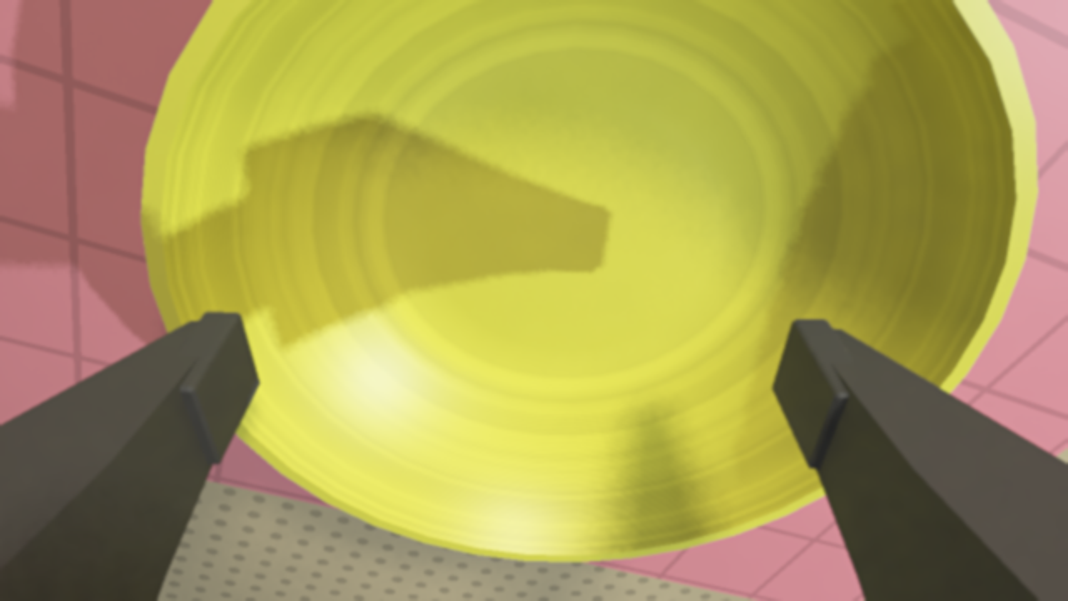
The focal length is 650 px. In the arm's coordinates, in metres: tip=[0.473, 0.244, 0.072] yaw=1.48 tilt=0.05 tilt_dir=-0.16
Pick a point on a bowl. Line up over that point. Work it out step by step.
Bowl: pixel (579, 242)
Spot straight below the gripper: (520, 243)
Gap right in the picture ≈ 0.014 m
Gap up in the picture ≈ 0.000 m
Picture right, in the arm's axes = (cos(yaw), sin(yaw)) = (cos(1.48), sin(1.48)) = (0.091, 0.996)
Picture up, in the arm's axes = (-sin(yaw), cos(yaw)) = (-0.996, 0.091)
Move = gap right * picture right + gap up * picture up = 0.014 * (0.091, 0.996) + 0.000 * (-0.996, 0.091) = (0.001, 0.014) m
Target = tip + move = (0.473, 0.244) + (0.001, 0.014) = (0.474, 0.258) m
Length of the move = sqrt(0.001^2 + 0.014^2) = 0.014 m
Lined up before the move (within 0.02 m)? 0.014 < 0.02, so yes
